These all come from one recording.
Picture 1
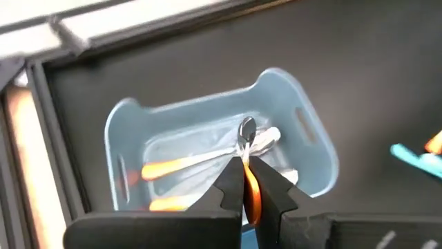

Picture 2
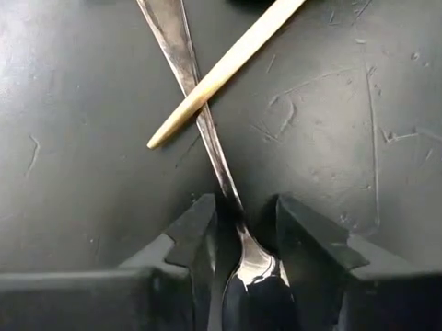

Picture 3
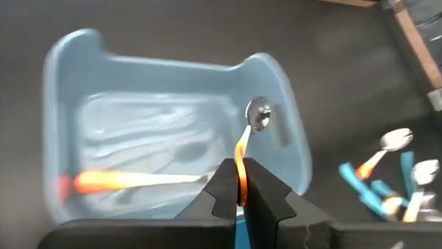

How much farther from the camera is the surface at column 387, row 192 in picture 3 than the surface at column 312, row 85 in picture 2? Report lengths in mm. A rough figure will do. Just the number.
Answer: 316
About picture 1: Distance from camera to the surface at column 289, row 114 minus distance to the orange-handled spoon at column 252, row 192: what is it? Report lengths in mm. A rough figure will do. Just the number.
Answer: 182
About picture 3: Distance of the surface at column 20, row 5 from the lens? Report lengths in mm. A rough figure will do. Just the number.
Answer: 224
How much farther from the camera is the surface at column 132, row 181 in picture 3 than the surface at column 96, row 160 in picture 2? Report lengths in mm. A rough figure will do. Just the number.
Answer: 123
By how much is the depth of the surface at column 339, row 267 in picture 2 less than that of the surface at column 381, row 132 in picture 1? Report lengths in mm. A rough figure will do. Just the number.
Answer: 259
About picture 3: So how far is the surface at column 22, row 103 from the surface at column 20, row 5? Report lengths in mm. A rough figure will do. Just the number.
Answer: 97
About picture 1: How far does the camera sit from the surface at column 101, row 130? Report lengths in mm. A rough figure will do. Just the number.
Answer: 283
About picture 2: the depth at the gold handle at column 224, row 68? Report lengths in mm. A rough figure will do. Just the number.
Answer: 98
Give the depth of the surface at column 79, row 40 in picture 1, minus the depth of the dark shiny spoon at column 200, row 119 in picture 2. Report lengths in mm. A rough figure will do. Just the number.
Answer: 197
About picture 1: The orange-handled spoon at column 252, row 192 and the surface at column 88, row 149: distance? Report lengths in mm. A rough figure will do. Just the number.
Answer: 259
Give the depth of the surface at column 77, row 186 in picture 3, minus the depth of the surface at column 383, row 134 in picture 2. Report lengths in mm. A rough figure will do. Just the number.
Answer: 102
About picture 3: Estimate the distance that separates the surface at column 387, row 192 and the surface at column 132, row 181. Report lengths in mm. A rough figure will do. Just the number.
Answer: 408
